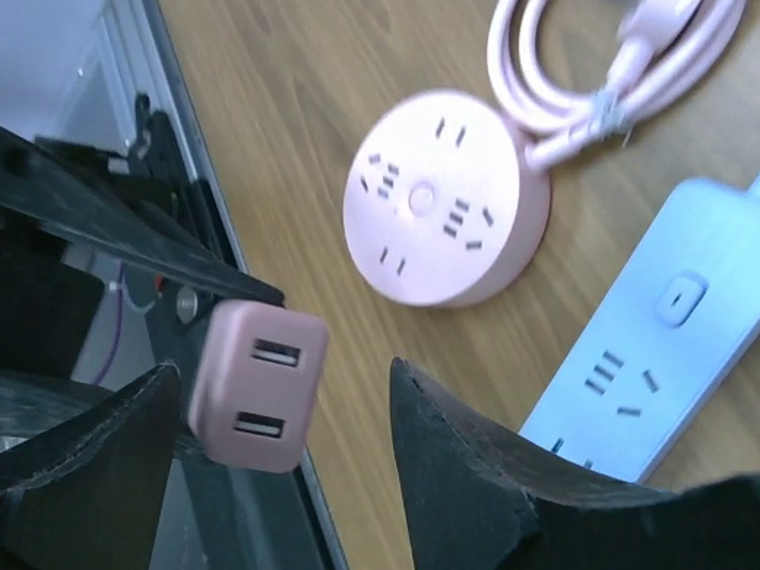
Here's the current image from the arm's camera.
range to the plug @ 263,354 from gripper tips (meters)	0.007
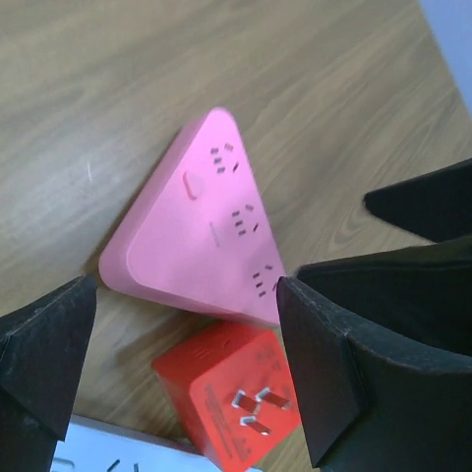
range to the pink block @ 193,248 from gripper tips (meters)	0.068
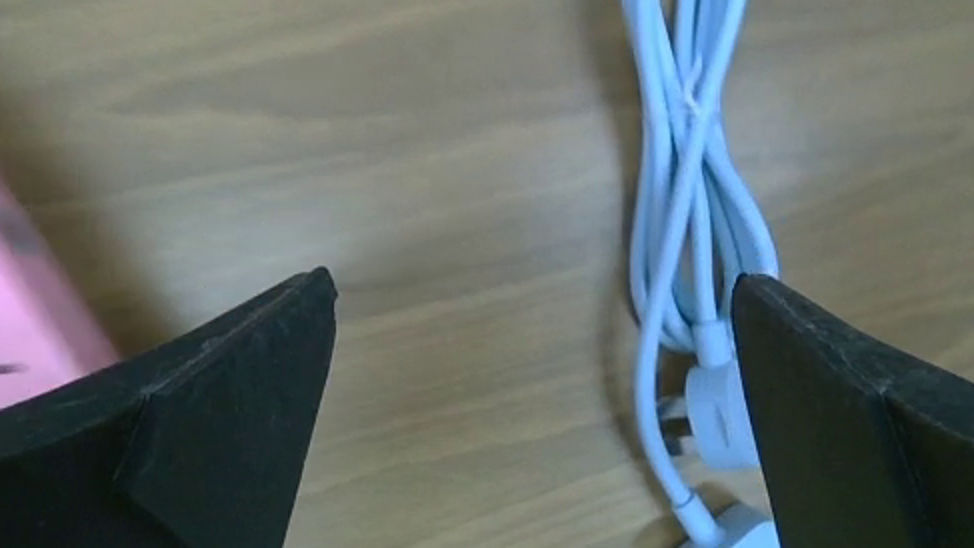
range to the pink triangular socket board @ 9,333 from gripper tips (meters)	0.142
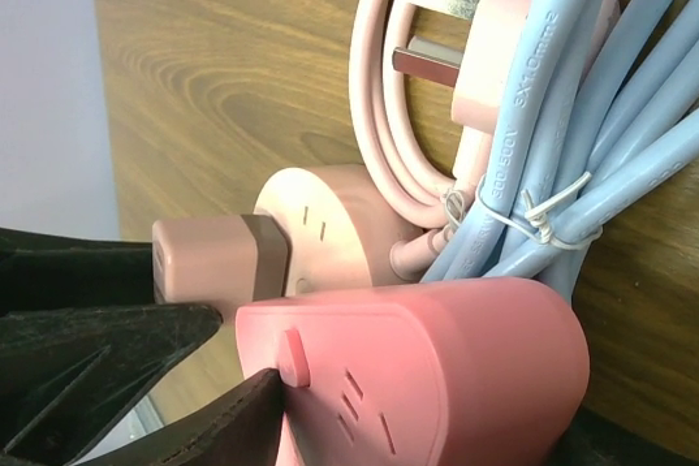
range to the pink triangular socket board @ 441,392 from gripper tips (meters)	0.071
